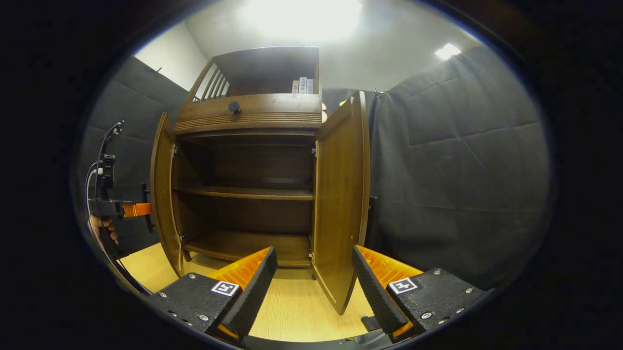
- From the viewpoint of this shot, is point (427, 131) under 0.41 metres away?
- no
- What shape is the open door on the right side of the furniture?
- It is a tall rectangle, though the lens bends its look a little.
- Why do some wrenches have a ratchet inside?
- A ratchet lets you keep turning a bolt in one direction without lifting the wrench off and resetting it.
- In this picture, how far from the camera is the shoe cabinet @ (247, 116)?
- 0.430 metres
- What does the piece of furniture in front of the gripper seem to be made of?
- It seems to be made of brown wood.
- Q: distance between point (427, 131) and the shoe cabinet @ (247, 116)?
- 0.968 metres
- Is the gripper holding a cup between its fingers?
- No, there is nothing between the gripper's fingers.
